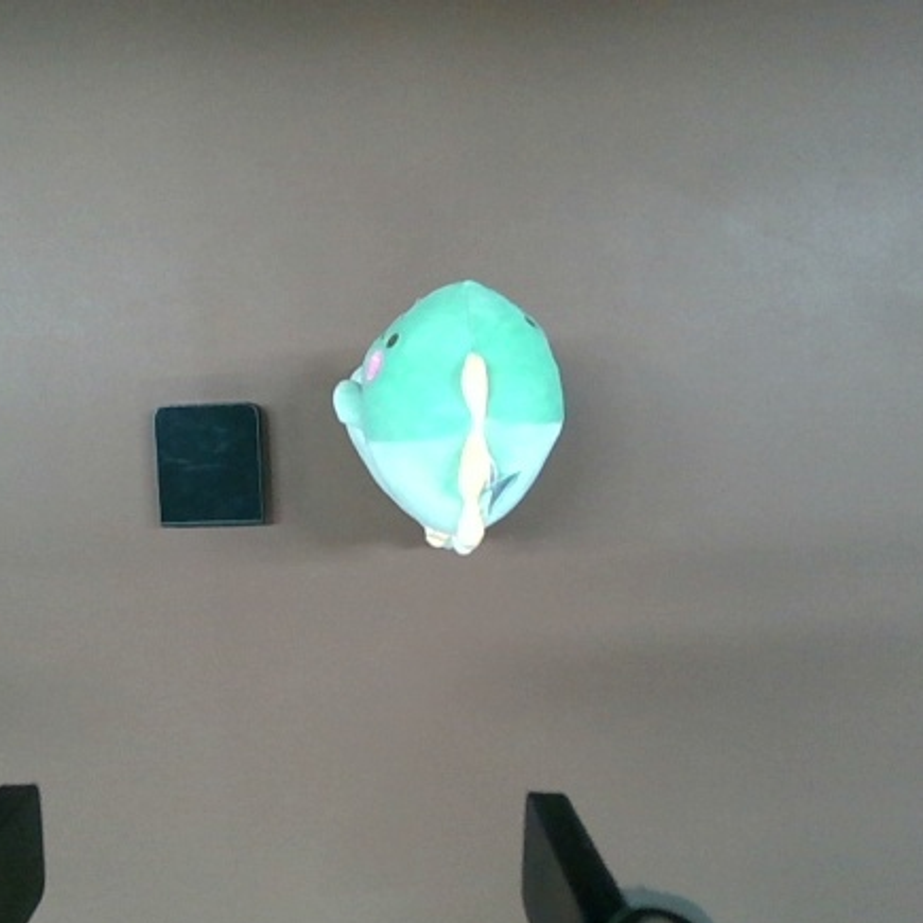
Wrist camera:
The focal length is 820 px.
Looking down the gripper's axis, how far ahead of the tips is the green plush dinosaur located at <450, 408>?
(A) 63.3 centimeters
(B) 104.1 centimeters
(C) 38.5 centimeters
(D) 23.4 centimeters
D
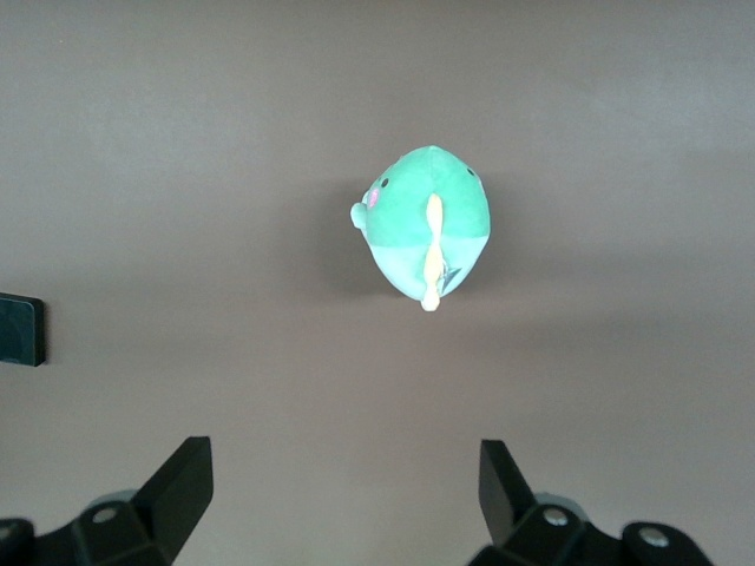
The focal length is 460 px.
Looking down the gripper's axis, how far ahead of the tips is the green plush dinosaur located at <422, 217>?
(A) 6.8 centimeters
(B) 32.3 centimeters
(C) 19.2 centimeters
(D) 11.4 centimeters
C
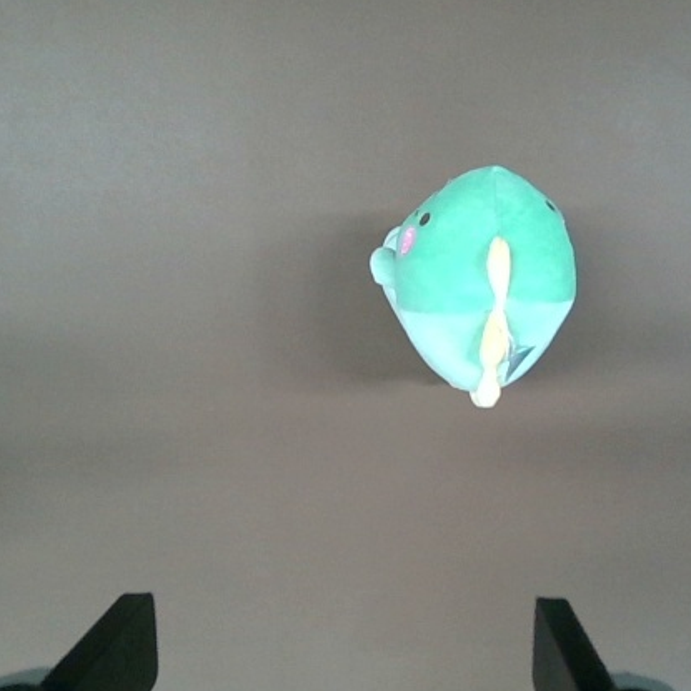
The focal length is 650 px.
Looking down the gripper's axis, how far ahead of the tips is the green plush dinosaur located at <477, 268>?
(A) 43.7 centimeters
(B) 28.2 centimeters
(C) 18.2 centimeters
C
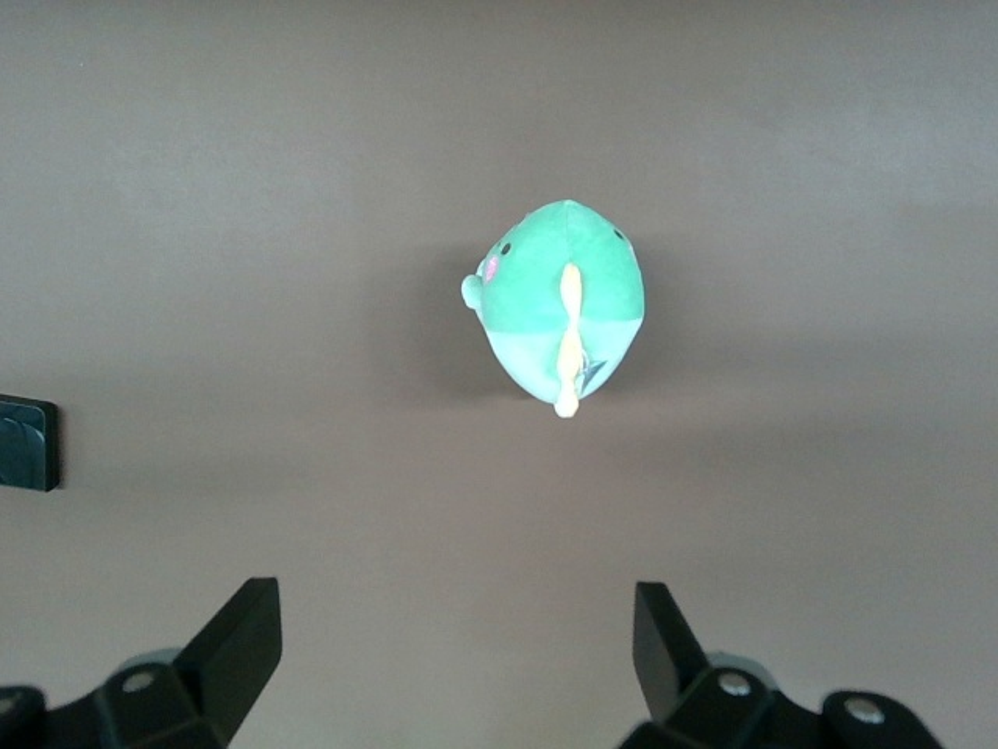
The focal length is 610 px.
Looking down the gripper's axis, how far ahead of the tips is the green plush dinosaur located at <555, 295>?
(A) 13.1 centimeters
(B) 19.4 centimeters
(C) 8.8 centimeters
B
